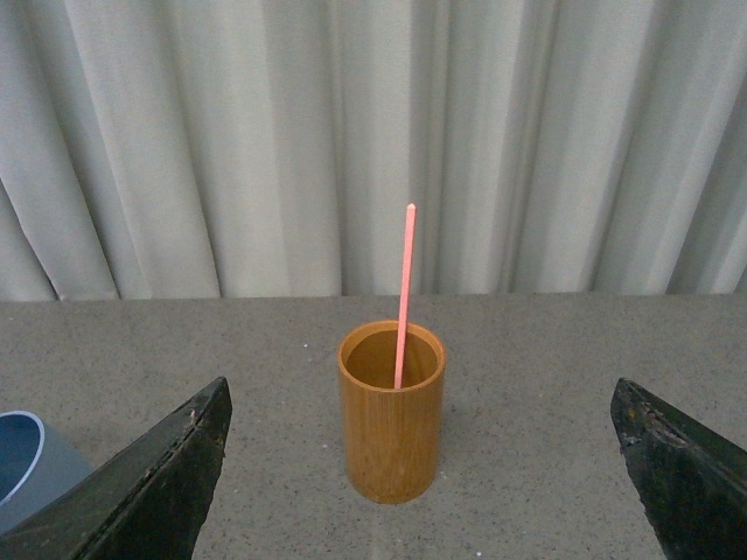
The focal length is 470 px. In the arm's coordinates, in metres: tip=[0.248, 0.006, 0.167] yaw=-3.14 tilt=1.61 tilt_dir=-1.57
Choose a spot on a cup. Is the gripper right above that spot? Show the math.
Cup: at (390, 425)
Spot straight below the gripper: below the image
Gap right in the image ≈ -0.003 m
Gap up in the image ≈ 0.163 m
Image right, in the arm's axes = (cos(yaw), sin(yaw)) = (cos(-3.14), sin(-3.14)) = (-1.000, -0.002)
Image up, in the arm's axes = (-sin(yaw), cos(yaw)) = (0.002, -1.000)
Move = gap right × image right + gap up × image up = -0.003 × (-1.000, -0.002) + 0.163 × (0.002, -1.000) = (0.003, -0.163) m
Target = tip + move = (0.248, 0.006) + (0.003, -0.163) = (0.251, -0.157) m
Length of the move = √(0.003² + (-0.163)²) = 0.163 m
Lined up (within 0.02 m)? 0.163 ≥ 0.02, so no
